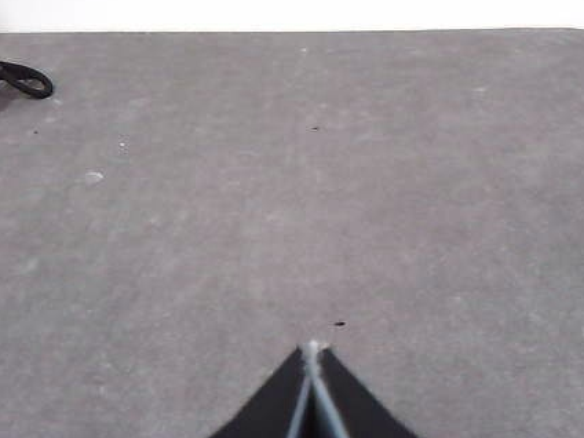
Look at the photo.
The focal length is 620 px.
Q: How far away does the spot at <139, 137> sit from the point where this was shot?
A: The depth is 49.8 centimetres.
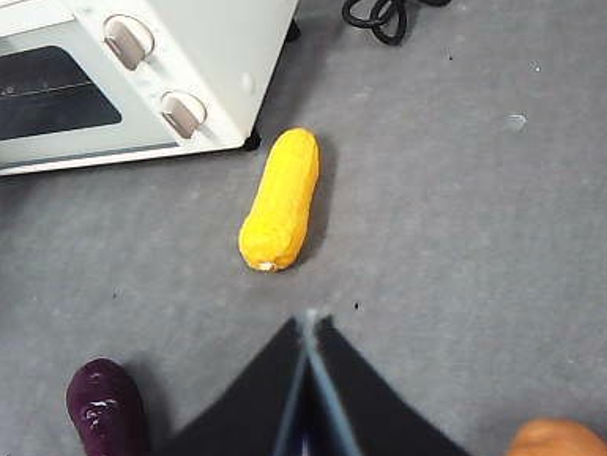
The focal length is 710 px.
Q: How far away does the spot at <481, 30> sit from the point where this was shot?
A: The depth is 58.4 centimetres.
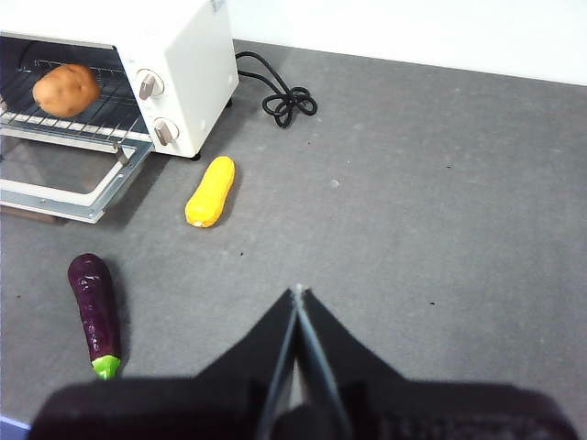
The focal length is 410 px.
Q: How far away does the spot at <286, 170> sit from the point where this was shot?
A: The depth is 63.8 centimetres.
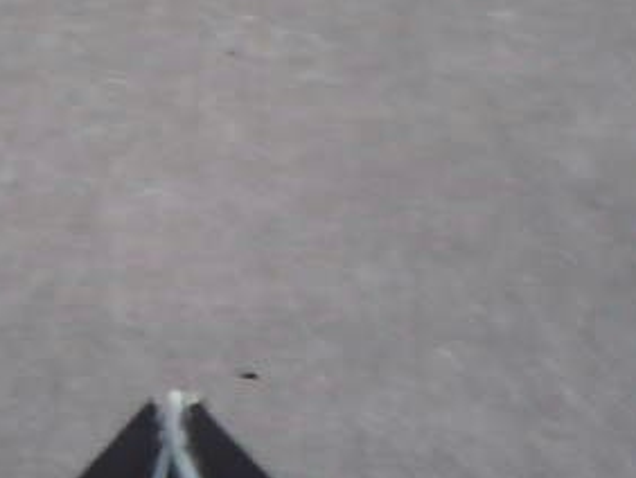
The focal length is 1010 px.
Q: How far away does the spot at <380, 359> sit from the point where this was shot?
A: The depth is 33.1 centimetres.
